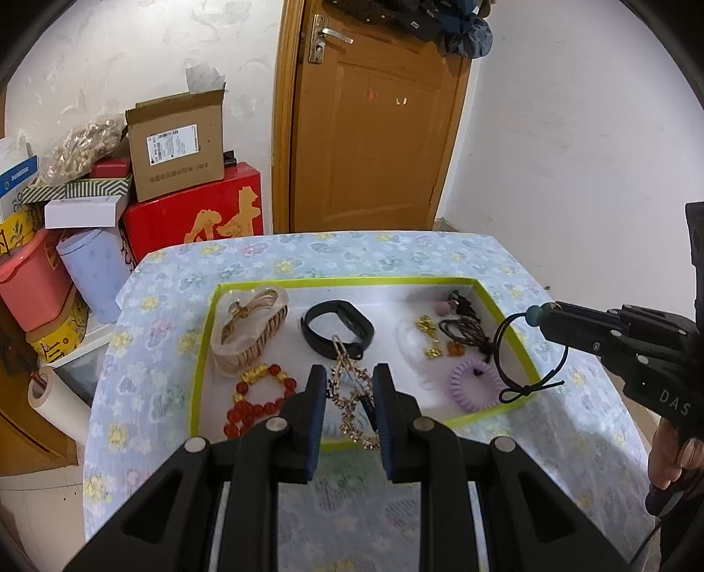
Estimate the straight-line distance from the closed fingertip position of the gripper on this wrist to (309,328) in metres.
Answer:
0.125

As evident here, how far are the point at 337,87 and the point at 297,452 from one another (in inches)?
38.06

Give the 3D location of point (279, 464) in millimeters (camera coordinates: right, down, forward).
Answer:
(-20, 47, 67)

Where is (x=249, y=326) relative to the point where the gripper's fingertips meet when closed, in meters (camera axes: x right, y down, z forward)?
(-0.077, -0.015, 0.070)

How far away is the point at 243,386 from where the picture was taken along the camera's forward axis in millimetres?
190

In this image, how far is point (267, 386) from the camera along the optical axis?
199mm

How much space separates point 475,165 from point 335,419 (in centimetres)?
141.7

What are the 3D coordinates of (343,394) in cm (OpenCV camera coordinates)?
(-0.2, 4.6, 12.9)

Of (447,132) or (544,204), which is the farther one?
(447,132)

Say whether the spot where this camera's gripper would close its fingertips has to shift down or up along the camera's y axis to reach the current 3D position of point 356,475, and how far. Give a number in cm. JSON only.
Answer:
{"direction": "down", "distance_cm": 8.5}

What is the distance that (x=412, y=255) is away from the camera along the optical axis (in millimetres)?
369

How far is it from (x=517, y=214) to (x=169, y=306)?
1337 mm

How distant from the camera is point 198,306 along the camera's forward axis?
0.255 metres

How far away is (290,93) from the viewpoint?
64.6cm

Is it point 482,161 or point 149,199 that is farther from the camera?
point 482,161

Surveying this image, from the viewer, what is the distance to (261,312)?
21.4 cm

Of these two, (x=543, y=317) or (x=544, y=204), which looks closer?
(x=543, y=317)

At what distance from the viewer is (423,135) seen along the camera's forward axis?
1.013 metres

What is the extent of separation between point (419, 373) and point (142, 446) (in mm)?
242

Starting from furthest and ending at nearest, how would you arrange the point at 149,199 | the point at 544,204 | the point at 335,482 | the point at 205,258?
1. the point at 544,204
2. the point at 149,199
3. the point at 205,258
4. the point at 335,482

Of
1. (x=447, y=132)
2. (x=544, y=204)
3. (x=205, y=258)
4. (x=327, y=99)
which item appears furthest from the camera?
(x=447, y=132)

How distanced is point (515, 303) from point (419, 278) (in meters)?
0.160

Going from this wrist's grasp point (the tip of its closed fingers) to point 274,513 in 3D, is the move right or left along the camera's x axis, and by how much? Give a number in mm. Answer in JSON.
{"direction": "left", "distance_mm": 18}

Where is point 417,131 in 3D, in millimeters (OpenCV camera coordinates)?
(299, -737, 978)

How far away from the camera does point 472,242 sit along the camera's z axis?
0.427m

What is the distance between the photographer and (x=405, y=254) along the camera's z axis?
369mm

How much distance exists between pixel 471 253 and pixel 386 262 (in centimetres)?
16.0
